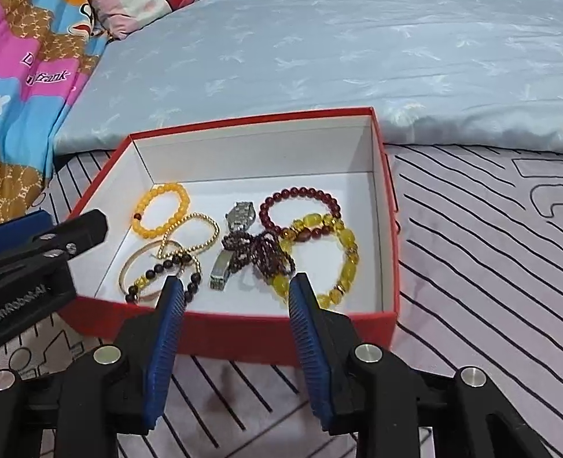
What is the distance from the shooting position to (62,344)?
0.777 feet

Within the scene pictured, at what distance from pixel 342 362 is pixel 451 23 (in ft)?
1.94

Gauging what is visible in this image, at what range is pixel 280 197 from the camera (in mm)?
308

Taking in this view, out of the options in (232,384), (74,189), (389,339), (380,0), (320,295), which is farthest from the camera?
(380,0)

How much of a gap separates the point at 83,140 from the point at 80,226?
1.045ft

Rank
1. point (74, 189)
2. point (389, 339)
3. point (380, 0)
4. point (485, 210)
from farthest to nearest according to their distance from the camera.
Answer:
point (380, 0) > point (74, 189) > point (485, 210) > point (389, 339)

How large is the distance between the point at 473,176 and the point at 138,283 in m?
0.30

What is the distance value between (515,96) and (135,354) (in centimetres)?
40.3

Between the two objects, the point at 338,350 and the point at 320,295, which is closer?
the point at 338,350

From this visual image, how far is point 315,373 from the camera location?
0.08 metres

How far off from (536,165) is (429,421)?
31.3cm

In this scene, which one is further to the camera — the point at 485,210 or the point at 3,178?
the point at 3,178

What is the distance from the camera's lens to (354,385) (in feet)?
0.24

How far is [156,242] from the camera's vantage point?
0.30 m

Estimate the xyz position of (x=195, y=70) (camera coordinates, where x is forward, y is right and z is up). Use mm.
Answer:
(468, -120, 227)

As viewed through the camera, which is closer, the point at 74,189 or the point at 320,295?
the point at 320,295

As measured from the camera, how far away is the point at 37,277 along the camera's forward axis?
0.333ft

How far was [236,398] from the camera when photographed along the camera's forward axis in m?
0.20

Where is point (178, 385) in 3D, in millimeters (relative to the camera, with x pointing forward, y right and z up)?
(206, -62, -101)

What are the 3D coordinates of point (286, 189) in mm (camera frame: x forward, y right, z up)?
(317, 4, 35)

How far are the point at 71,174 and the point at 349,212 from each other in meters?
0.35

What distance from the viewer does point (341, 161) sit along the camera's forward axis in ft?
1.02

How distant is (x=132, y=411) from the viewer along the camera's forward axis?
6.3cm
